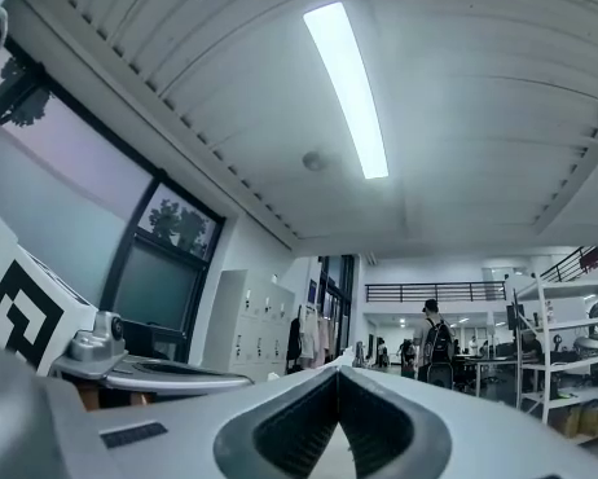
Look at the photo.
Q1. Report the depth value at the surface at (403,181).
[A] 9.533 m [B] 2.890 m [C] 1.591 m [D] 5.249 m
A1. [C] 1.591 m

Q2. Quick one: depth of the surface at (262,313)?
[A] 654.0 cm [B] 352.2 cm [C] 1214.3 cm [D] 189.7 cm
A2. [D] 189.7 cm

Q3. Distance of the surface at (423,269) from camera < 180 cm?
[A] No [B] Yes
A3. [A] No

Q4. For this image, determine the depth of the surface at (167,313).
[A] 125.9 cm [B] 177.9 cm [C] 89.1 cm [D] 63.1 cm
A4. [B] 177.9 cm

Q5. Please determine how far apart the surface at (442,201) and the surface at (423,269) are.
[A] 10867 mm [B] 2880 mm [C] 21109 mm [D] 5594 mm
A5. [B] 2880 mm

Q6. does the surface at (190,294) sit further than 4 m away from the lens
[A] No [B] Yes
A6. [A] No

